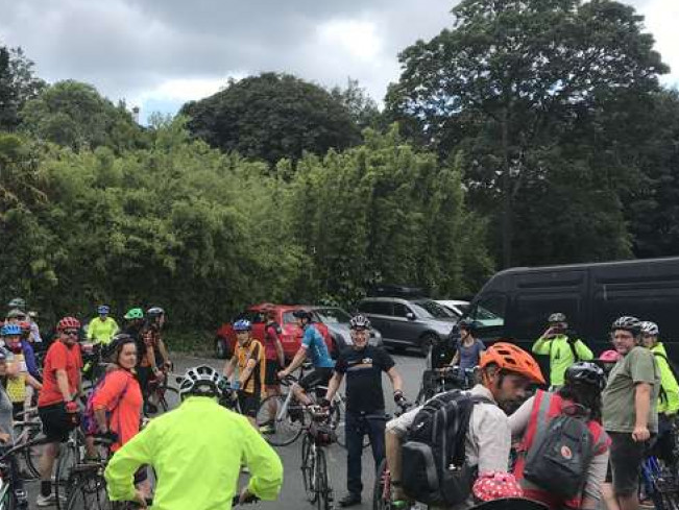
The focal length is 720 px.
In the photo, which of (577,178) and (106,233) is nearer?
(106,233)

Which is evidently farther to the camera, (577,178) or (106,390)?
(577,178)

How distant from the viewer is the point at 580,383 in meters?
3.62

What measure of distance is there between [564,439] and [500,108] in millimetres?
34014

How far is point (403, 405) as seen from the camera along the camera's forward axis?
622cm

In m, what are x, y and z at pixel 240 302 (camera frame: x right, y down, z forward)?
(-3.06, 1.48, 21.91)

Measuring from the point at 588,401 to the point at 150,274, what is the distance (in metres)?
17.6

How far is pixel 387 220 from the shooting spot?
25.3 meters

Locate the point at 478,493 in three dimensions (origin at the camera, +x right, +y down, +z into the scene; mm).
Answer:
(565, 982, 2999)

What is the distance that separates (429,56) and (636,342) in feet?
101

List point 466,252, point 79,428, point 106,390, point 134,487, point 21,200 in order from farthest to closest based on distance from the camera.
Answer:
point 466,252 → point 21,200 → point 79,428 → point 106,390 → point 134,487

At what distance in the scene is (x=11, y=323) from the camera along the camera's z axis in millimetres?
7821

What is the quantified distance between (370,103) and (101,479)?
52.6 m

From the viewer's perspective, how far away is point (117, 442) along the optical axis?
5.08 metres

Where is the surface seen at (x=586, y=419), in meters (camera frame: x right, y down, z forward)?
(1.20, 0.81, 3.62)

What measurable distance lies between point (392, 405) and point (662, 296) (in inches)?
189

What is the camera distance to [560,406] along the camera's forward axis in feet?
12.2

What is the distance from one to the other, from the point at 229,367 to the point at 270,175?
18646 millimetres

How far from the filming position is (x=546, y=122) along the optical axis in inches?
1425

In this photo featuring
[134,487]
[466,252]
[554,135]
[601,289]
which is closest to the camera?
[134,487]

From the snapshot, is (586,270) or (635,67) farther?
(635,67)

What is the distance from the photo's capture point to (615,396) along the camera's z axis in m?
5.96

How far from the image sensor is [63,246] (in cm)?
1800
